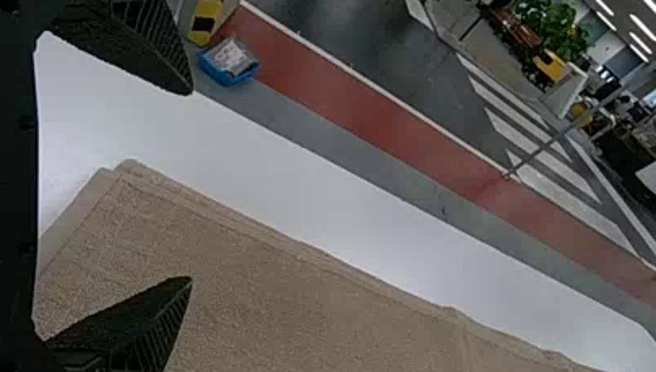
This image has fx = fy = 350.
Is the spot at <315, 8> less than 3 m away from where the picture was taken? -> No
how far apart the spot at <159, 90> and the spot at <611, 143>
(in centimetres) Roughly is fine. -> About 888 cm apart.
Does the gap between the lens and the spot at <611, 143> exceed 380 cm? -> Yes
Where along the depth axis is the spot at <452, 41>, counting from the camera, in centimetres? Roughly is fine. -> 629 cm, roughly.
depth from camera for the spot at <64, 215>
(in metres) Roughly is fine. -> Depth: 0.27 m.
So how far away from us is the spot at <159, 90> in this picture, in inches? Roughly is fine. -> Looks like 16 in.
